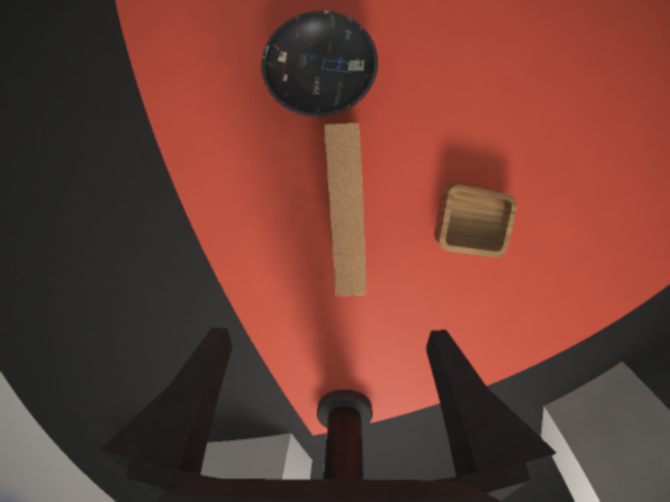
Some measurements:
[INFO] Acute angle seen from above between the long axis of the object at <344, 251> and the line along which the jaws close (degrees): 85
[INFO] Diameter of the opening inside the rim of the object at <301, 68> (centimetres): 11.6
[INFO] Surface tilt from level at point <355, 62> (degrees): 36
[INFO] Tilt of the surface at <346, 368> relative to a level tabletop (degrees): 0
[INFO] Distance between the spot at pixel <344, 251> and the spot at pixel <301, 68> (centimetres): 21.3
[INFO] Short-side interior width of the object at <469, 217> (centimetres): 6.5
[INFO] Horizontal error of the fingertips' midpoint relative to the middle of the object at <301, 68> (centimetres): 16.6
